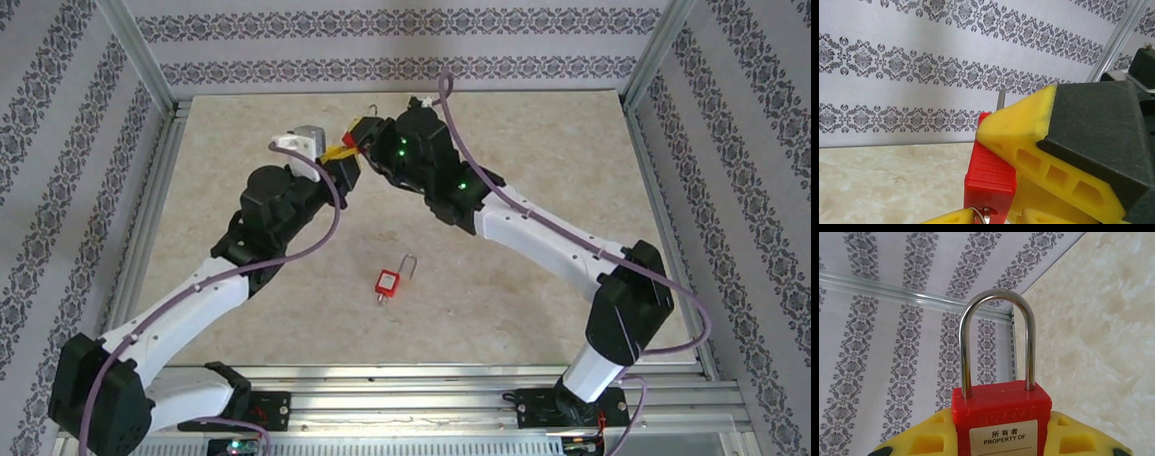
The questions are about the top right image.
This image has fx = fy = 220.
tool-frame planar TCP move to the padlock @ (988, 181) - 4 mm left, 18 mm up.
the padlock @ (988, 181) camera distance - 88 mm.
